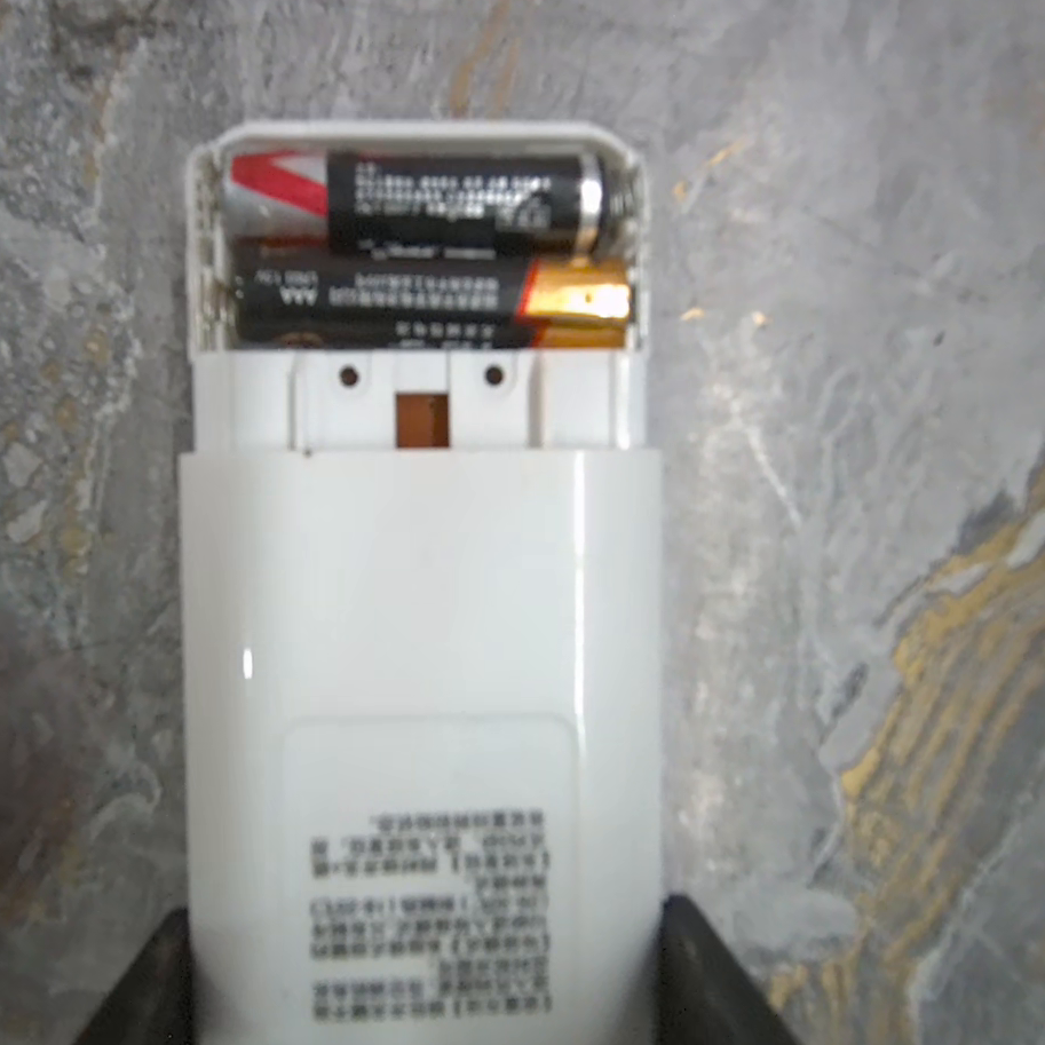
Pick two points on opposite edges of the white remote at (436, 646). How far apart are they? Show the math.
Physical size ≈ 5.2 cm
Opposite edges: (184, 648), (661, 646)
Apparent size = √((661 - 184)² + (648 - 646)²) = 477 px
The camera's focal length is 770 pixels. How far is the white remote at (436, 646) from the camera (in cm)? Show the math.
Distance from the camera = focal length · physical size / apparent size = 770 · 5.2 / 477 = 8.4 cm
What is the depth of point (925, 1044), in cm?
10.0
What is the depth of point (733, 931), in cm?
10.0
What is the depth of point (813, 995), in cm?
10.0
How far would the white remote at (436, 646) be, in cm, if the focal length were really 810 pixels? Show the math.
Distance from the camera = focal length · physical size / apparent size = 810 · 5.2 / 477 = 8.8 cm
